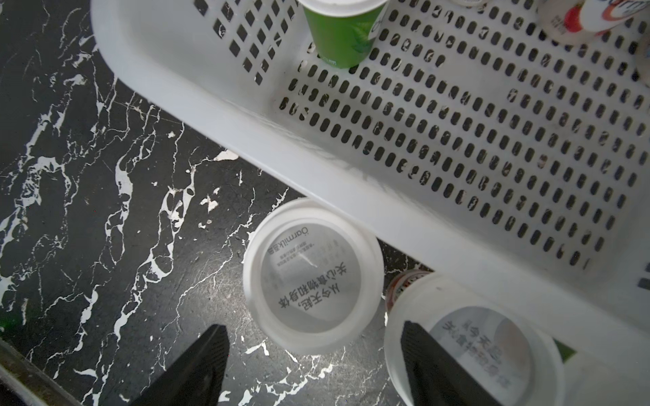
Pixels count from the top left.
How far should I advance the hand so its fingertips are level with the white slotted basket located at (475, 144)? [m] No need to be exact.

approximately 0.11 meters

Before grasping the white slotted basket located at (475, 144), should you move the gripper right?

yes

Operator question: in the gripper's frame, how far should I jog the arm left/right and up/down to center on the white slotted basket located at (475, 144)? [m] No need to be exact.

right 0.12 meters, up 0.05 meters

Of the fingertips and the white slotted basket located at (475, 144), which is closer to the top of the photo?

the white slotted basket located at (475, 144)

